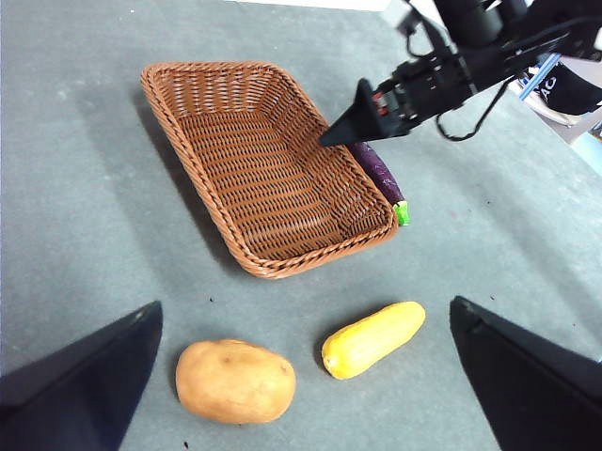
Is the Euclidean distance from the gripper fingertips to the potato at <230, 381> at most 30cm? Return a boolean.
Answer:
True
What's the sideways direction that gets the gripper clear of the brown wicker basket at <293, 206>?
Answer:
Right.
How does the brown wicker basket at <293, 206> compare with the potato in distance from the camera? Answer closer or farther.
Answer:
Farther.
